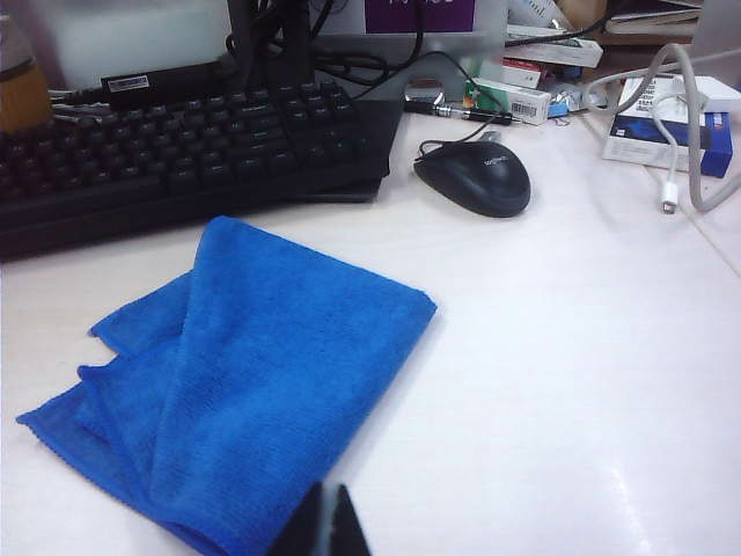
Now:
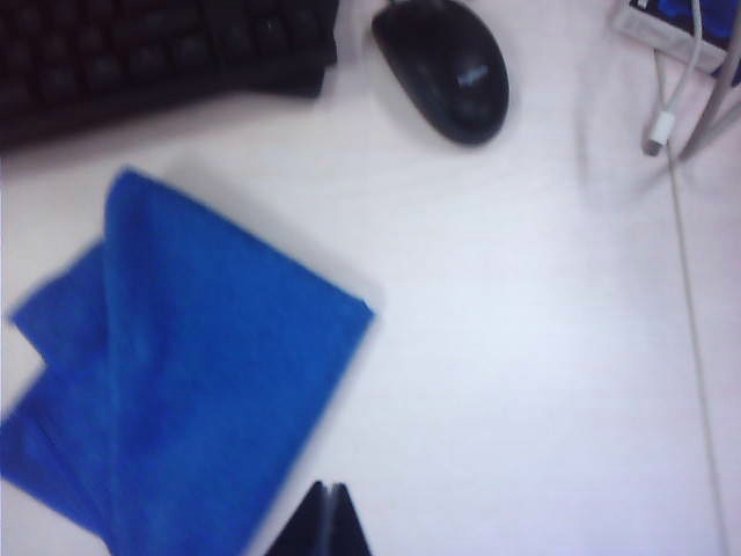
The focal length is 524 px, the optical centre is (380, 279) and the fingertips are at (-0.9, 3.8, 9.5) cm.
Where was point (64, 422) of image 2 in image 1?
[123, 393]
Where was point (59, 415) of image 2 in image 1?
[120, 388]
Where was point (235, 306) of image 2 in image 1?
[307, 298]
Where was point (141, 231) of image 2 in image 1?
[229, 247]
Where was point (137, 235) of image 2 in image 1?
[225, 249]
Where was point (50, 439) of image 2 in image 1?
[106, 407]
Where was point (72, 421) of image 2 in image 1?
[131, 392]
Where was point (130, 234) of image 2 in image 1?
[218, 251]
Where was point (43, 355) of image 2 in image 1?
[116, 351]
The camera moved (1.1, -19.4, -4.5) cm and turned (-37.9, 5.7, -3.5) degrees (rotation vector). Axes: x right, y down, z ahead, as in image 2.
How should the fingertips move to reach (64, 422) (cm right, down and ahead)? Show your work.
Match in image 1: (123, 393)
Lens distortion: small
Without the rotation = (123, 393) rotated by (37.9, -5.7, 3.5) degrees = (28, 2)
Parallax in y = 2 - 422 = -420 px
Pixels from centre = 2 - 279 = -277 px
Depth = (focal length · move down - pixels from centre · move ahead) / parallax = (524 · (-19.4) - (-277) · (-4.5)) / (-420) = (-10165.6 - 1246.5) / (-420) = -11412.1 / (-420) = 27.2 cm
Right of the camera ≈ -16.3 cm
Down from the camera ≈ 7.3 cm
From the fingertips = (right, down, depth) - fingertips = (-16.3, 7.3, 27.2) - (-0.9, 3.8, 9.5) = (-15.4, 3.5, 17.7) cm
Would the fingertips close on that exact spot? no
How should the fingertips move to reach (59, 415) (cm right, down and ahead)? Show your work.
Match in image 1: (120, 388)
Lens distortion: small
Without the rotation = (120, 388) rotated by (37.9, -5.7, 3.5) degrees = (23, -5)
Parallax in y = -5 - 415 = -420 px
Pixels from centre = -5 - 279 = -284 px
Depth = (focal length · move down - pixels from centre · move ahead) / parallax = (524 · (-19.4) - (-284) · (-4.5)) / (-420) = (-10165.6 - 1278) / (-420) = -11443.6 / (-420) = 27.2 cm
Right of the camera ≈ -16.5 cm
Down from the camera ≈ 6.9 cm
From the fingertips = (right, down, depth) - fingertips = (-16.5, 6.9, 27.2) - (-0.9, 3.8, 9.5) = (-15.6, 3.1, 17.7) cm
Would the fingertips close on that exact spot? no
